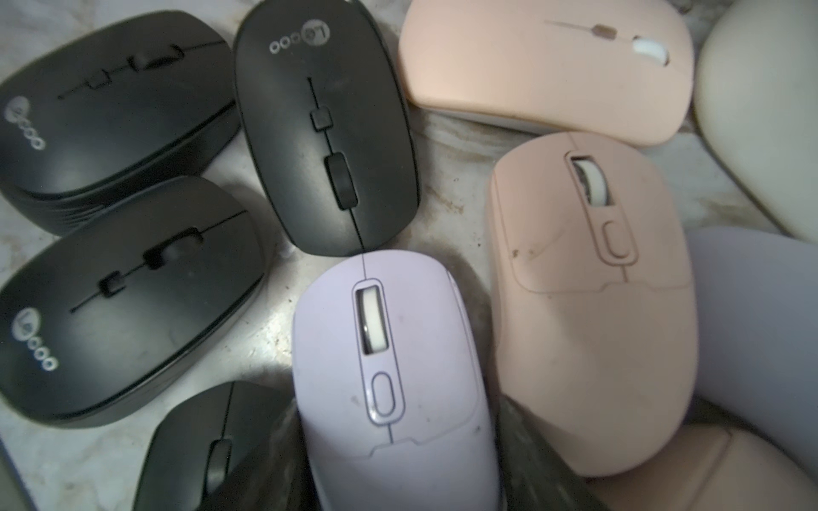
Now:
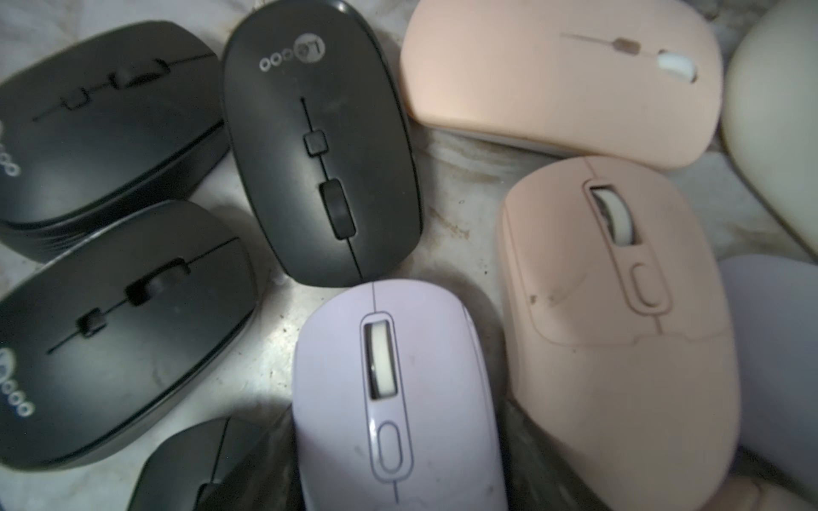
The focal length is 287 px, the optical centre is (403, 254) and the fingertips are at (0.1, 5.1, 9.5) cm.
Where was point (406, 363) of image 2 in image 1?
[396, 321]
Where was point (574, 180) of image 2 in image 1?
[557, 151]
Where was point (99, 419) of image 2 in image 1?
[119, 374]
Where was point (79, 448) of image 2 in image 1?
[100, 401]
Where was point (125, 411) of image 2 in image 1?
[142, 368]
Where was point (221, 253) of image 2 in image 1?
[231, 224]
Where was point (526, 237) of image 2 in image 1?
[513, 201]
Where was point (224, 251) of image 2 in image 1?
[234, 222]
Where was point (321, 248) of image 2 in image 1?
[325, 217]
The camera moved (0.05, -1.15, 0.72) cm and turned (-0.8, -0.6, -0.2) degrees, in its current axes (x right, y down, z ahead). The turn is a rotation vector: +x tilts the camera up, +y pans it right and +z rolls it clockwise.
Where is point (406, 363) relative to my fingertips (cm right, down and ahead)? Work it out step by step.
Same point in image 1: (396, 321)
Lens distortion: small
With the camera's turn undone = (396, 321) rotated by (0.8, 0.6, 0.2) degrees = (399, 317)
Disparity in y = 317 - 363 = -46 px
Pixels from centre = 317 - 254 = 63 px
Depth = (focal length * move down - pixels from centre * move ahead) / disparity = (287 * (-1.15) - 63 * 0.72) / (-46) = (-330.05 - 45.36) / (-46) = -375.41 / (-46) = 8.2 cm
Right of the camera ≈ 0.1 cm
Down from the camera ≈ 2.9 cm
From the fingertips = (right, down, depth) - fingertips = (0.1, 2.9, 8.2) - (0.1, 5.1, 9.5) = (0.0, -2.2, -1.3) cm
Would closing now pinch that exact spot? no
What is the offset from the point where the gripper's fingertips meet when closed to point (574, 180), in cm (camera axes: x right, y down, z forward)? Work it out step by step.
Same point in image 1: (557, 151)
Lens distortion: small, but non-square pixels can throw off triangulation
Depth by eye ≈ 8.6 cm
Right of the camera = (x - centre x) * depth / focal length = (574 - 403) * 8.6 / 287 = 5.1 cm
Down from the camera = (y - centre y) * depth / focal length = (180 - 254) * 8.6 / 287 = -2.2 cm
From the fingertips = (right, down, depth) - fingertips = (5.1, -2.2, 8.6) - (0.1, 5.1, 9.5) = (5.0, -7.3, -0.9) cm
Would closing now pinch that exact spot? no
